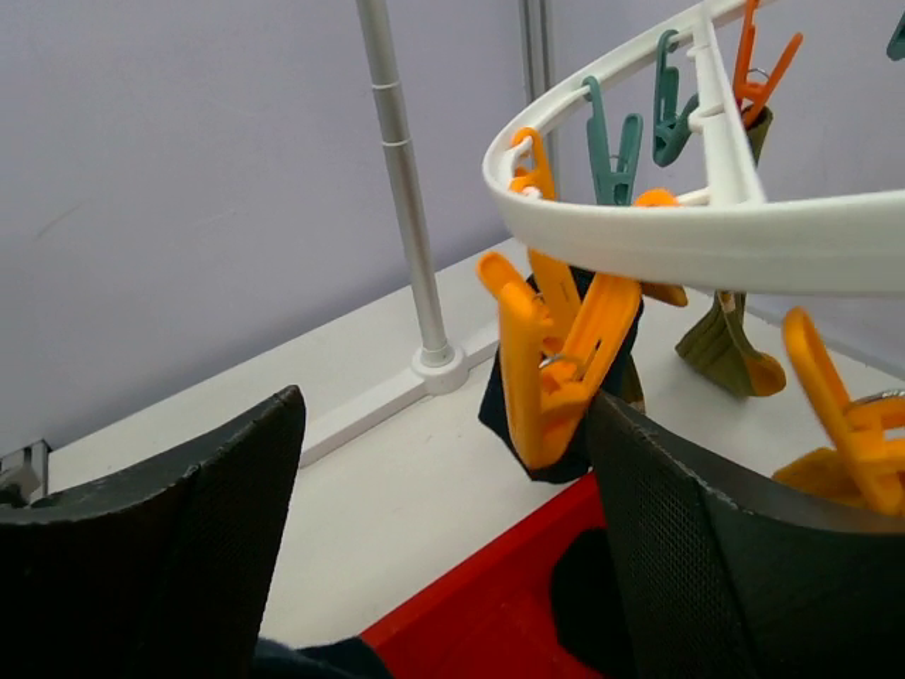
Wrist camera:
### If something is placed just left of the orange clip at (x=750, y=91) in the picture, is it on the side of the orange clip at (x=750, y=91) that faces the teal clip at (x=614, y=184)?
yes

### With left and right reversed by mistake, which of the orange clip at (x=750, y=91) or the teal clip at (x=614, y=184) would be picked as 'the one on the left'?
the orange clip

